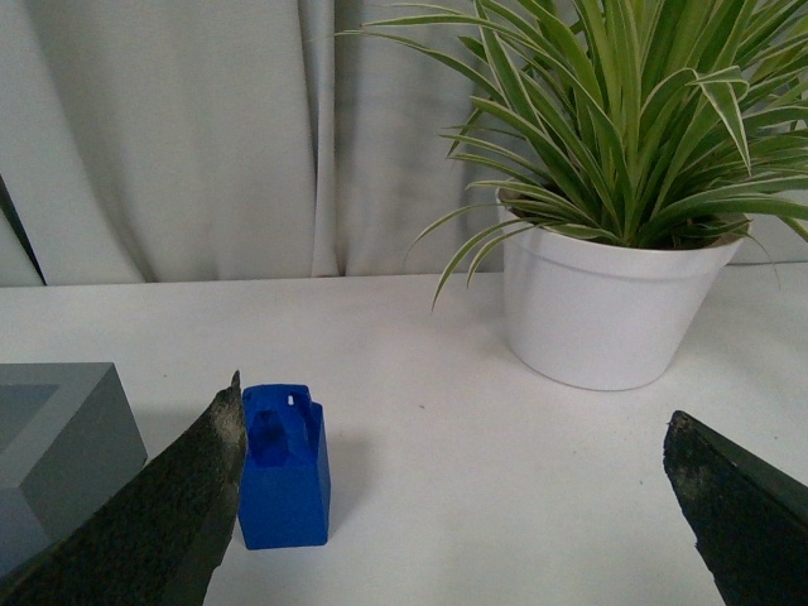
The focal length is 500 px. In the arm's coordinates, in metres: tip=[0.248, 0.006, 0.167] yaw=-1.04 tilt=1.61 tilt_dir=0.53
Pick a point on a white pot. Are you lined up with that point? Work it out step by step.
White pot: at (606, 304)
Where the gripper would land if lowered vertically: below the picture
Offset right in the picture ≈ 0.133 m
Offset up in the picture ≈ 0.238 m
Picture right, in the arm's axes = (cos(yaw), sin(yaw)) = (cos(-1.04), sin(-1.04)) = (0.506, -0.862)
Picture up, in the arm's axes = (-sin(yaw), cos(yaw)) = (0.862, 0.506)
Move = offset right × picture right + offset up × picture up = 0.133 × (0.506, -0.862) + 0.238 × (0.862, 0.506) = (0.272, 0.006) m
New position = tip + move = (0.248, 0.006) + (0.272, 0.006) = (0.520, 0.012) m
Length of the move = √(0.272² + 0.006²) = 0.272 m
Lined up (within 0.02 m)? 0.272 ≥ 0.02, so no
